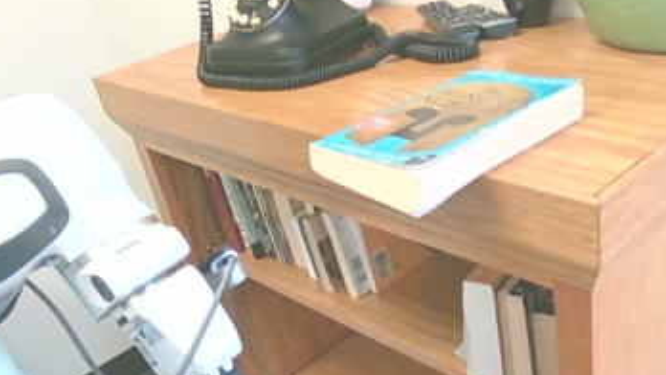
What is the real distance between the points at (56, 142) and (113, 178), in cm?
4.7
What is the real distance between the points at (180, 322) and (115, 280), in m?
0.053
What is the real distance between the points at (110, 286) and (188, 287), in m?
0.053
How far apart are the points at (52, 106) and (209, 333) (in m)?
0.219
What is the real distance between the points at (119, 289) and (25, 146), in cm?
13.3
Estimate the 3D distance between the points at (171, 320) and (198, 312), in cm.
1.8
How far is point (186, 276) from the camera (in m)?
0.521
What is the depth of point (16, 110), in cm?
54.6
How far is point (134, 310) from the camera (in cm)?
54.9
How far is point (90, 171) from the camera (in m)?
0.558
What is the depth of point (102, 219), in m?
0.555
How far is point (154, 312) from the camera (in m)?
0.506
